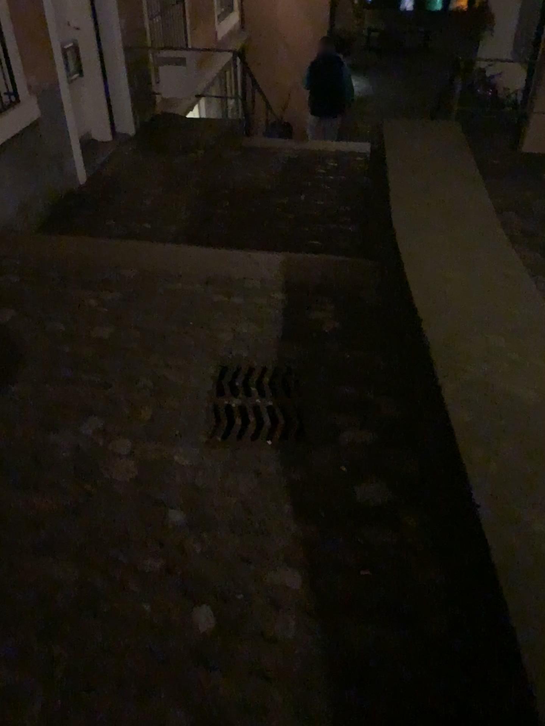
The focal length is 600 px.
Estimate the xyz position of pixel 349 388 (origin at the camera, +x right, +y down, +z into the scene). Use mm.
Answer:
(312, 134, 2426)

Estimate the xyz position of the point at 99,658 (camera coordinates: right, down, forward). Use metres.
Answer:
(-0.44, 0.78, 1.55)

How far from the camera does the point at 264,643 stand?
1.55m

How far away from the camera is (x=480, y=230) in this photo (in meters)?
2.69

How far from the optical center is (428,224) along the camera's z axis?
9.02ft

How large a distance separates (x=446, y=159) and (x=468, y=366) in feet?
5.93

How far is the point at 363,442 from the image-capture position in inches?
85.6

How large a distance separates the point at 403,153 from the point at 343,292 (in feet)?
3.57

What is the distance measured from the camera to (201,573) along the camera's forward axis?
174cm

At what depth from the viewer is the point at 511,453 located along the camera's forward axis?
5.39ft

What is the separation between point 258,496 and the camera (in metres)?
1.98

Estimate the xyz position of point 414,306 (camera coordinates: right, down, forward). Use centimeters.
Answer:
(55, -19, 232)

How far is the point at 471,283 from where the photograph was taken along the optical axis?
2361 millimetres

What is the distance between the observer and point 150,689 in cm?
148
